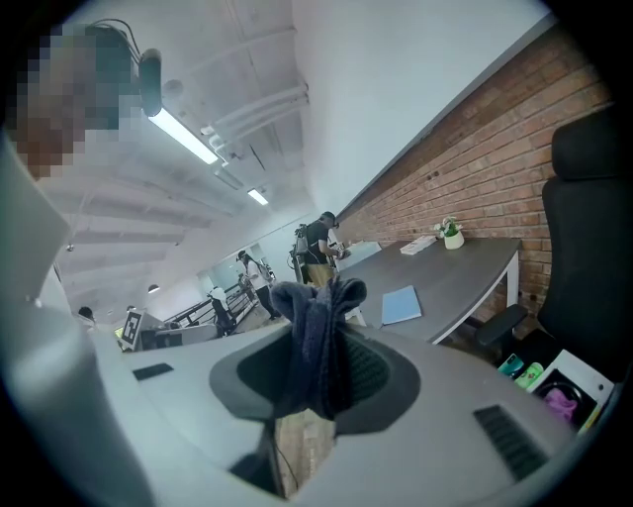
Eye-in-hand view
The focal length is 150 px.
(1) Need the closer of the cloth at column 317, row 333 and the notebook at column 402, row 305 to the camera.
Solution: the cloth
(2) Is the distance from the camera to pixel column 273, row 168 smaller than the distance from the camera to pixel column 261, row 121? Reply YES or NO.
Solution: NO
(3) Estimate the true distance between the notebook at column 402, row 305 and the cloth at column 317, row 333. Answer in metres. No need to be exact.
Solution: around 0.6m
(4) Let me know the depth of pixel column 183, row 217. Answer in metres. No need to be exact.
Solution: around 3.3m
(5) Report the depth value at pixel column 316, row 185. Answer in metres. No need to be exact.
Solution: around 3.4m
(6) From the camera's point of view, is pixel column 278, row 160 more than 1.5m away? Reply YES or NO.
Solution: YES
